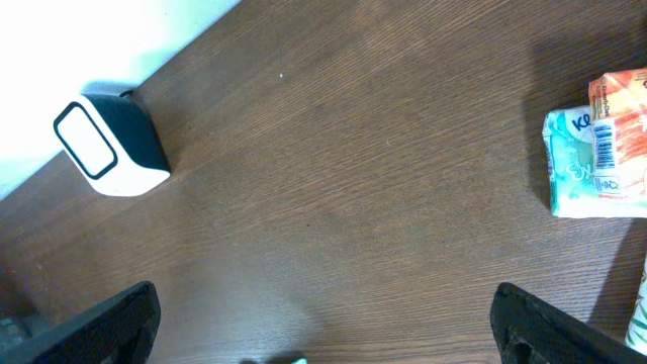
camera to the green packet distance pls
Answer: 0.219 m
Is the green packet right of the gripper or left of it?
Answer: right
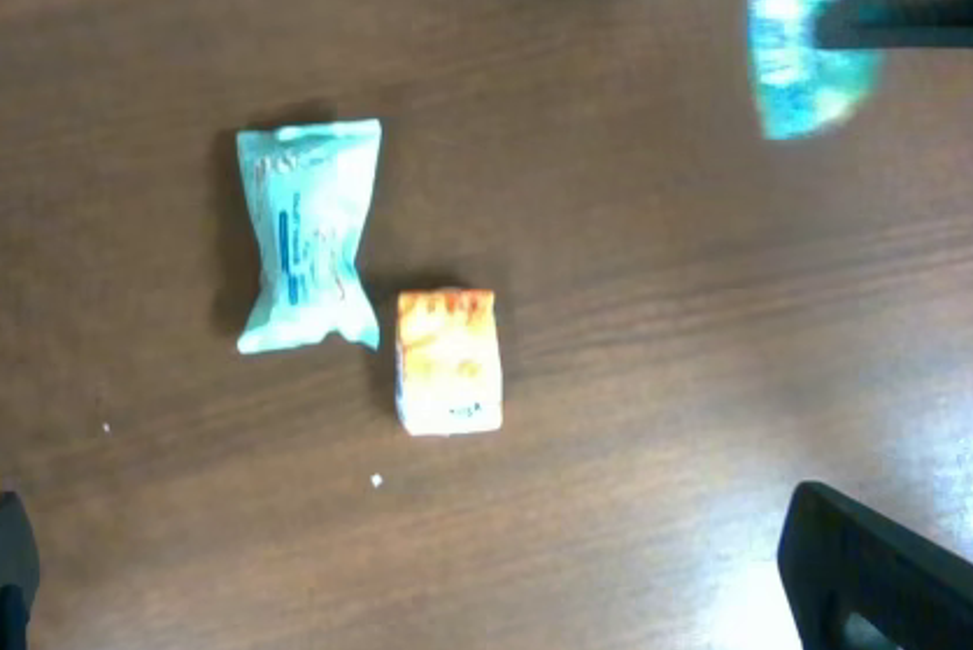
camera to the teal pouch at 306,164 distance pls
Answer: 0.395 m
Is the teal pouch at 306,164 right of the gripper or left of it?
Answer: left
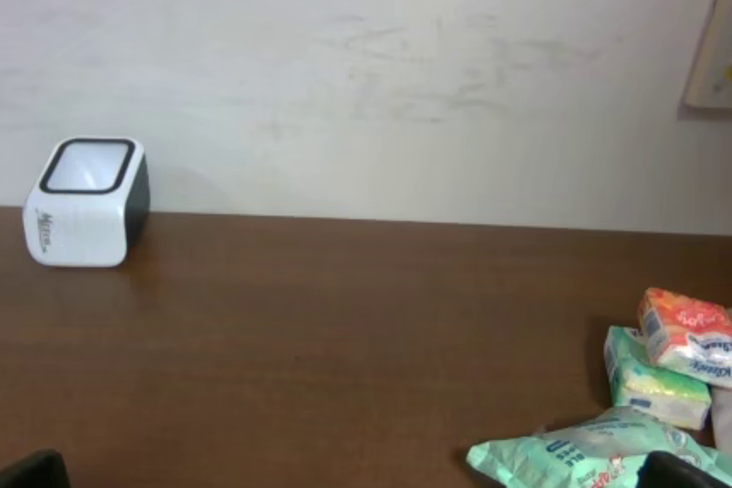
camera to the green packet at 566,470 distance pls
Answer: 0.266 m
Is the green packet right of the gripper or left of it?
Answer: right
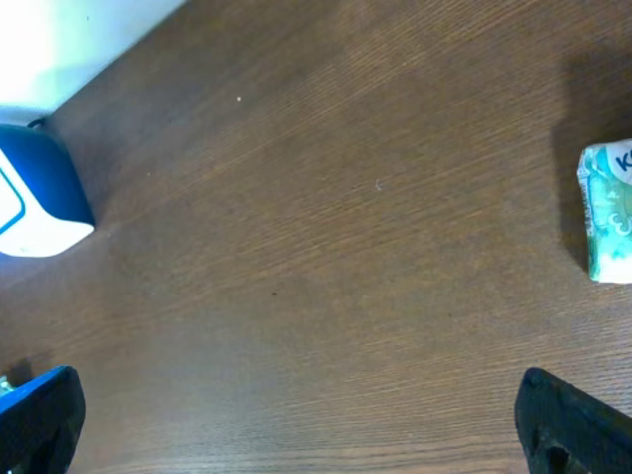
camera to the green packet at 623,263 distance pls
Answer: 0.220 m
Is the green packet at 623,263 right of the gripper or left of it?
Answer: right
